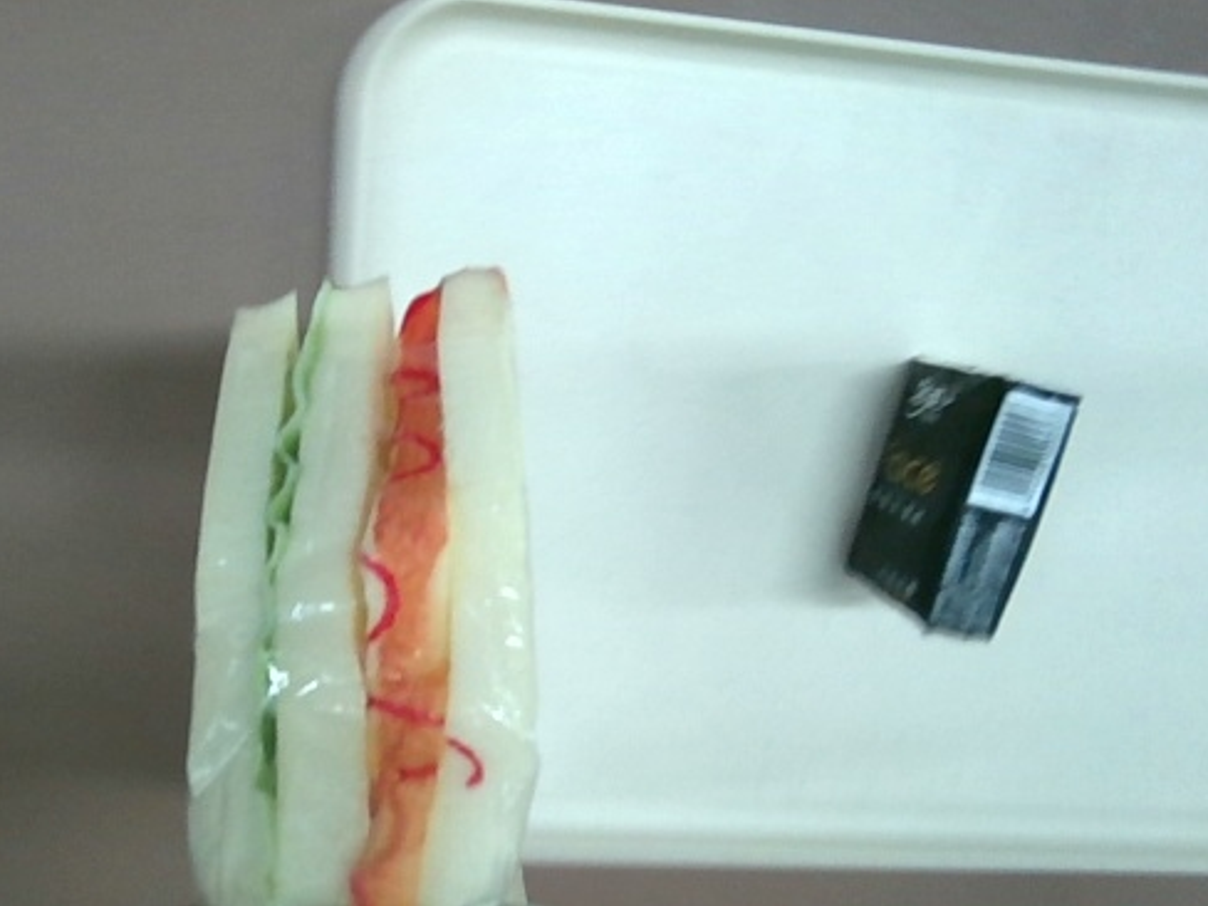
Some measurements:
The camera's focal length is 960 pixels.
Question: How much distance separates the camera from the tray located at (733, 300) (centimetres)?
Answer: 30.0 cm

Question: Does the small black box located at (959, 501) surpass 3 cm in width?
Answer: yes

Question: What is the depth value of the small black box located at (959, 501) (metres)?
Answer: 0.274 m

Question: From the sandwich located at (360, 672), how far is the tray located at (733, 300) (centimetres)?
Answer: 21.2 cm

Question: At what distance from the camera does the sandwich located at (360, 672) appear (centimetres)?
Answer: 12.9 cm

